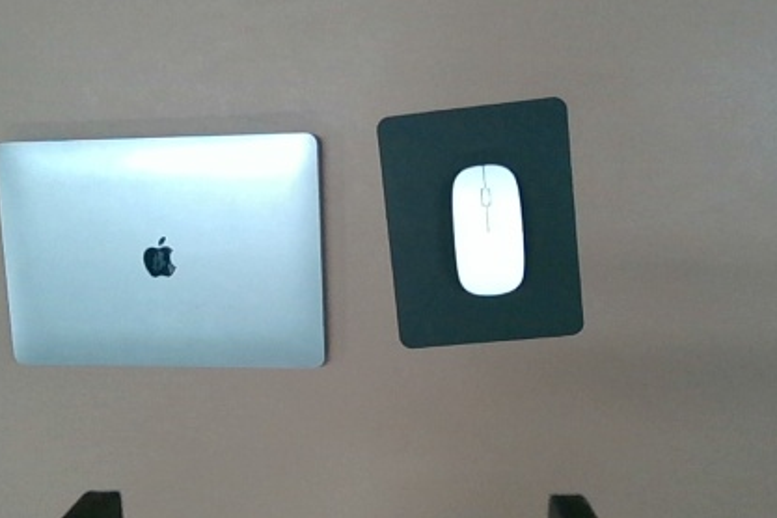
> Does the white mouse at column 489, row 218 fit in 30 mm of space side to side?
No
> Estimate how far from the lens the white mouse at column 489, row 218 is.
24.7 in
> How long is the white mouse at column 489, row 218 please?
4.5 in
